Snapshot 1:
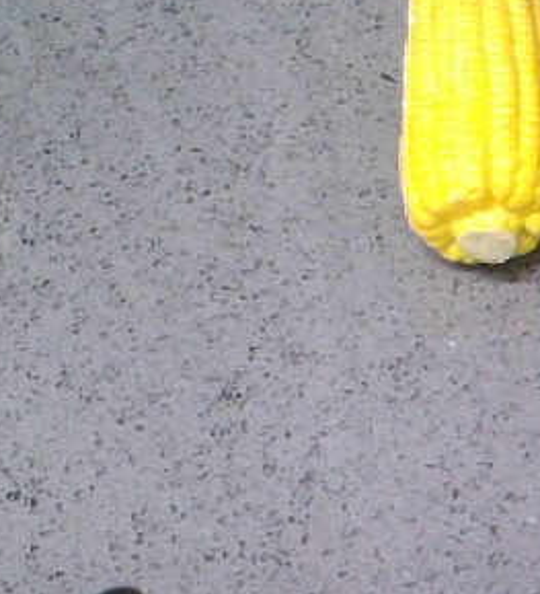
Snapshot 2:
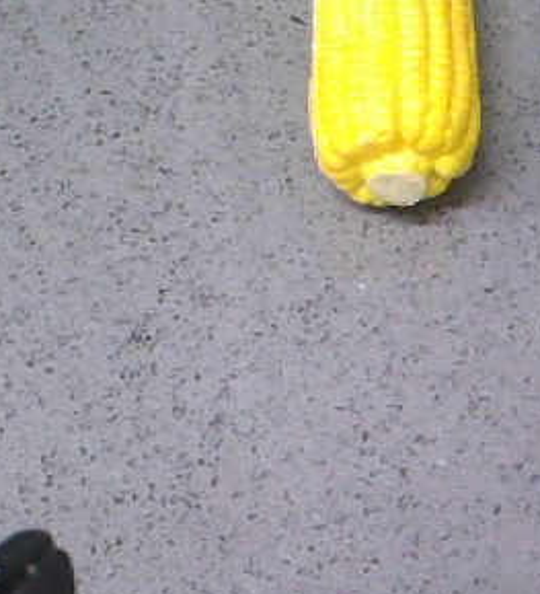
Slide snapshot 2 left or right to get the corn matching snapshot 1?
right
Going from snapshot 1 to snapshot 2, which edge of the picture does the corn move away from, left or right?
right
